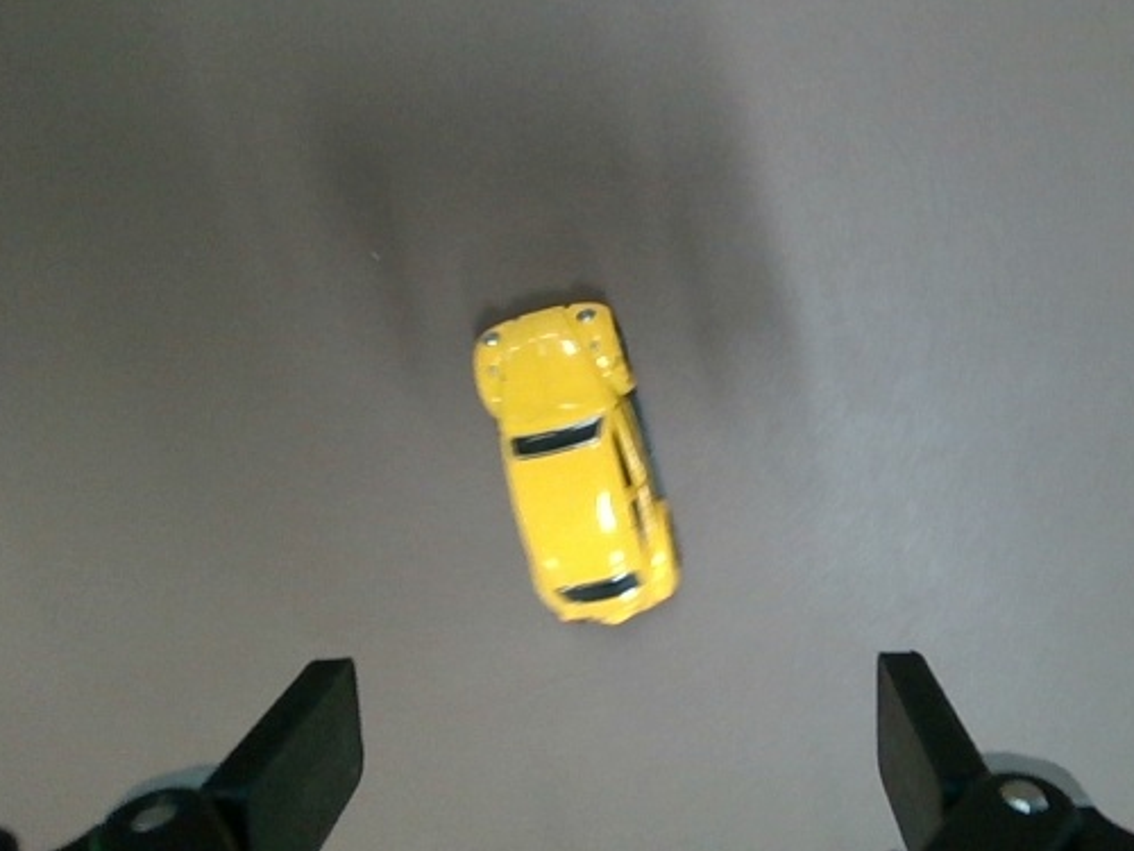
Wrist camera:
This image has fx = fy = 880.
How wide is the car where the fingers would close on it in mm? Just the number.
43

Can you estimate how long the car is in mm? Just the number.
100

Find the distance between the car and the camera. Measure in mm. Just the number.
262

